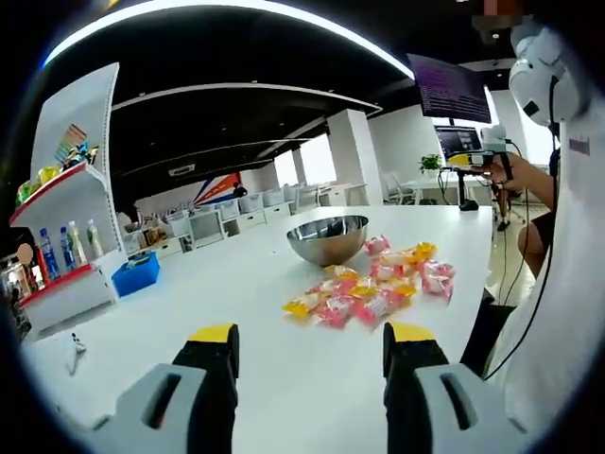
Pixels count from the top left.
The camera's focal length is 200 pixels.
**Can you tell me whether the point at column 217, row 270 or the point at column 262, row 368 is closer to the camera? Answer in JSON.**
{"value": "point at column 262, row 368"}

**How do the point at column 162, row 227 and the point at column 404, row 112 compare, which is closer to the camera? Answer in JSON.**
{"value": "point at column 162, row 227"}

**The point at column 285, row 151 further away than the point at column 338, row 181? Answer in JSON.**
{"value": true}

